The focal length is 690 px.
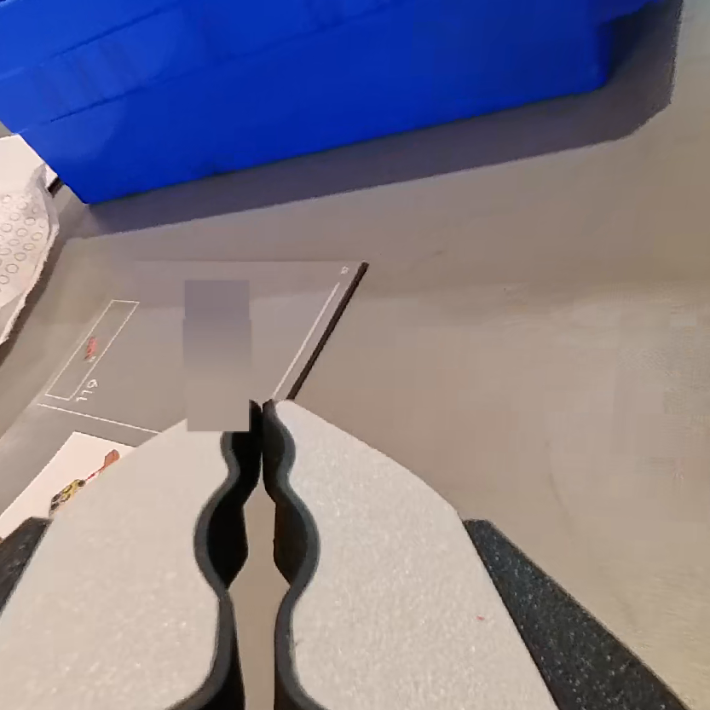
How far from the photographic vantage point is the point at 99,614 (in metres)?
0.072

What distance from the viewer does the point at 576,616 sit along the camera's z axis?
8.0 centimetres

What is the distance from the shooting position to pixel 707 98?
0.252 metres

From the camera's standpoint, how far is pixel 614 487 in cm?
17.0

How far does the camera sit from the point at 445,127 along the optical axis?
300 millimetres

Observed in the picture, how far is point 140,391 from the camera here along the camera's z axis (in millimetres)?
256

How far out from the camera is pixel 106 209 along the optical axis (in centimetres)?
37.5

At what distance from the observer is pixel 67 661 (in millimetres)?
65
